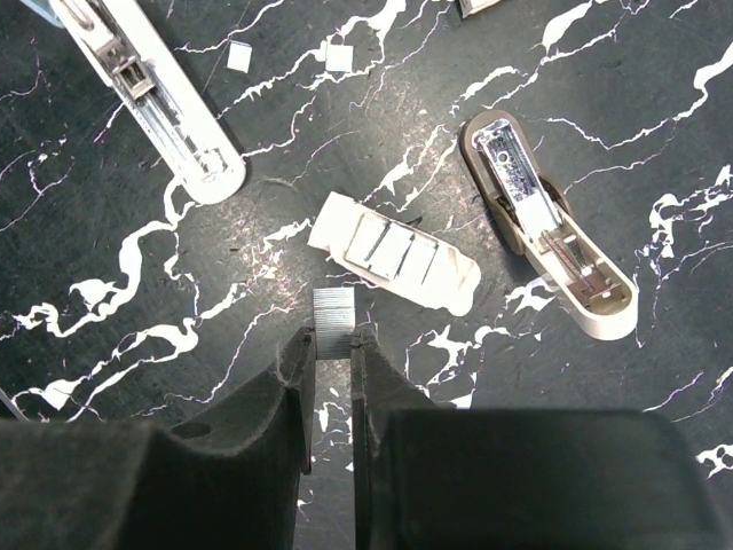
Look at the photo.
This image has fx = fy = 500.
Could you check which is nearer to the camera, the tan sleeve seen at (x=397, y=254) or the staples seen at (x=335, y=312)?
Answer: staples
checking depth order, the spot at (x=337, y=249) or the spot at (x=537, y=414) nearer the camera?
Answer: spot at (x=537, y=414)
For this image, determine the depth of the spot at (x=691, y=218). Answer in inches. Round it.
Answer: 10
Please determine whether the spot at (x=433, y=372) is closer to the camera than the spot at (x=321, y=338). Return a boolean.
Answer: false
